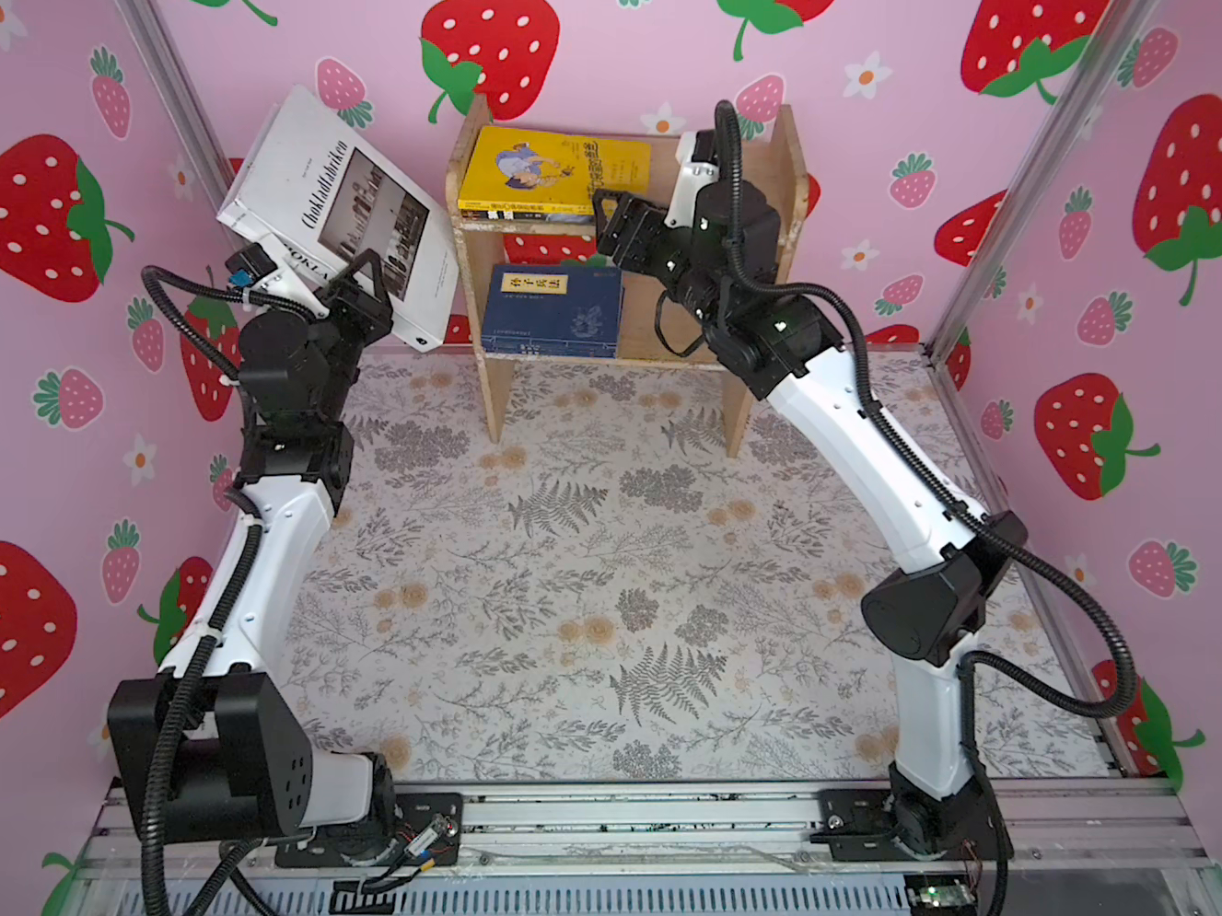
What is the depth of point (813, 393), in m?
0.54
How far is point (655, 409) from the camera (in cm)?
115.8
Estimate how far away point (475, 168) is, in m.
0.79
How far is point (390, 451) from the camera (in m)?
1.10
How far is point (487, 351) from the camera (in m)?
0.94
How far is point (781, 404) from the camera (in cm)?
55.7
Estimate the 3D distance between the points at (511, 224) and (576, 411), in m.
0.44
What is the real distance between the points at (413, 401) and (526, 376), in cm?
20.4
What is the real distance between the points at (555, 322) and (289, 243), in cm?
36.5
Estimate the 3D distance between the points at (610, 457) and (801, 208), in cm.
50.4
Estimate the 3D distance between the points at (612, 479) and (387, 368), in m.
0.47
